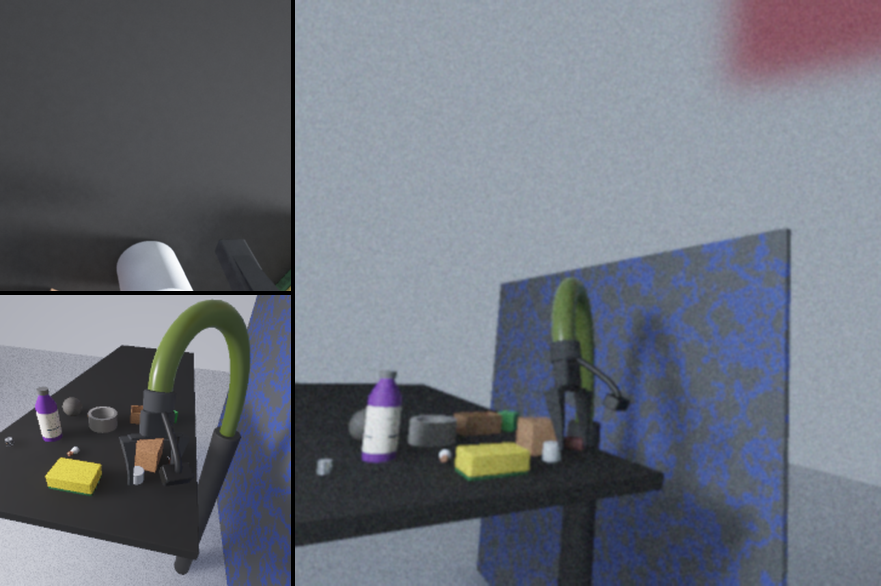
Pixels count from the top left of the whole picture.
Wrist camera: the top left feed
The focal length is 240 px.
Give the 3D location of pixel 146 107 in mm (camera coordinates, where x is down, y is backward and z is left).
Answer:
(-17, -111, 1)

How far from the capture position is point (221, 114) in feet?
0.401

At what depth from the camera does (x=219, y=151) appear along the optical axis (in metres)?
0.129

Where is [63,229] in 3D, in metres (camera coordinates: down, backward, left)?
(0.044, -0.121, 0.043)

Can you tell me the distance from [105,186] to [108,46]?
64 millimetres

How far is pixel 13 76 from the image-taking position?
9.2 cm

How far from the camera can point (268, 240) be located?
0.158m

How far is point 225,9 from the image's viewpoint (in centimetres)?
10.7

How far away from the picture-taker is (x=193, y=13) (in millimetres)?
104

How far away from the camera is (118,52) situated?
100 millimetres

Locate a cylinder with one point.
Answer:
[153,281]

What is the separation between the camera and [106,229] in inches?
5.02
